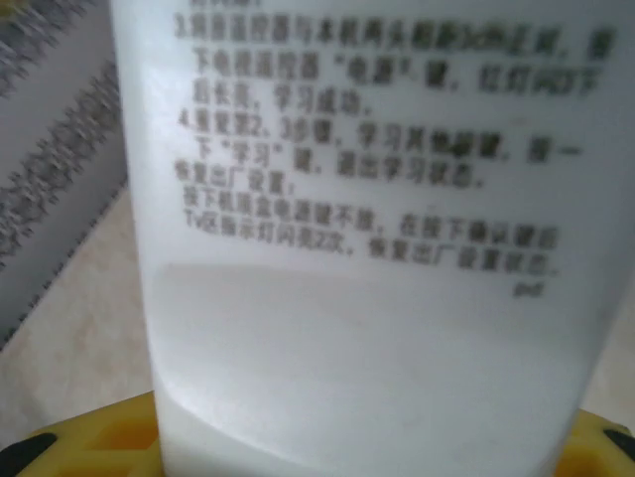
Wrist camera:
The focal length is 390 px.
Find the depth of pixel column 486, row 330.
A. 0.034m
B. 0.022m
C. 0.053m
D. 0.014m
C.
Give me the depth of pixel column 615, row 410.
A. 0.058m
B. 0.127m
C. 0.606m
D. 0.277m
D.
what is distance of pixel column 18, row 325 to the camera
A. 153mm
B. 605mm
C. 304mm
B.
